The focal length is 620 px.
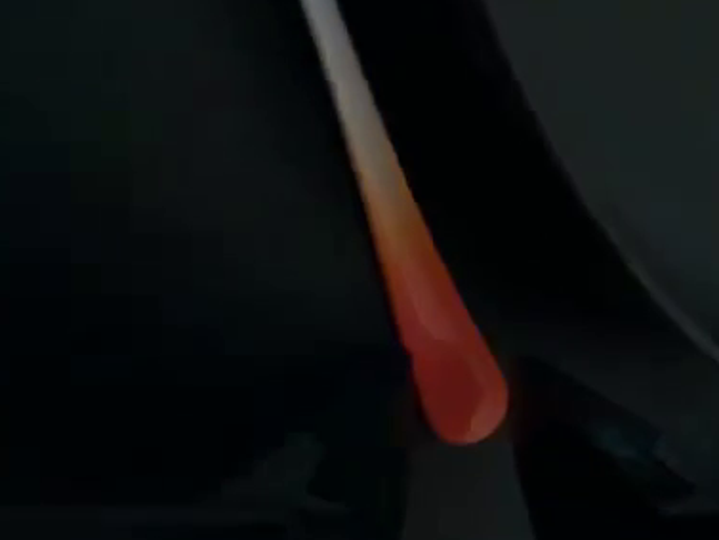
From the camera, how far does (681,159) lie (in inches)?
5.51

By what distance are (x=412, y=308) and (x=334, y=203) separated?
0.080ft

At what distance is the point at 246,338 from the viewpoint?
109 mm

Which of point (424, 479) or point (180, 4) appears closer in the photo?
point (180, 4)

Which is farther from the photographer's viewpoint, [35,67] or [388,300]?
[388,300]

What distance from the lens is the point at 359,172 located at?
0.339ft

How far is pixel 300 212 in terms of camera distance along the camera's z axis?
11.1 centimetres

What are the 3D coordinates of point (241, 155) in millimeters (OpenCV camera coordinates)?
(-20, -19, 107)

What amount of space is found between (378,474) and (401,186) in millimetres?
52

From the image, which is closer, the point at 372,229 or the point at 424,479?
the point at 372,229

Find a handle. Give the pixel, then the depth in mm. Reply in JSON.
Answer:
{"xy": [445, 371], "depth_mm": 106}

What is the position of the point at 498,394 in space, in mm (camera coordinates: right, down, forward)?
(24, 22, 106)

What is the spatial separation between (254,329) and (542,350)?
59mm

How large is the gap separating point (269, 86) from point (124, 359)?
5.1 cm

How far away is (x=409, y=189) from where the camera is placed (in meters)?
0.11

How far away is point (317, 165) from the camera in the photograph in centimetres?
11.2

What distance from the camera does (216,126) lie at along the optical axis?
4.09 inches

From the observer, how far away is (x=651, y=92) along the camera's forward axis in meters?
0.14
